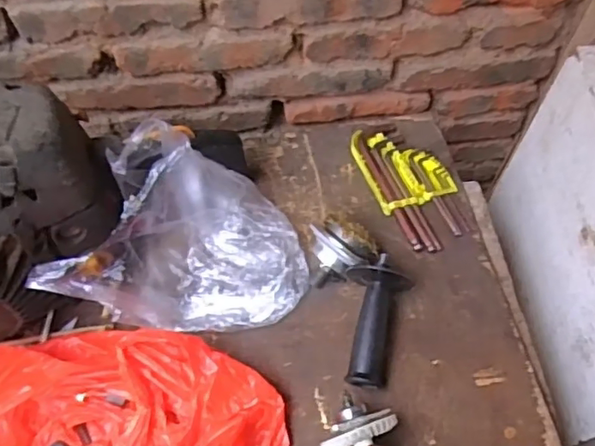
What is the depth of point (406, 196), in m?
0.65
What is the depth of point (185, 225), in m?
0.49
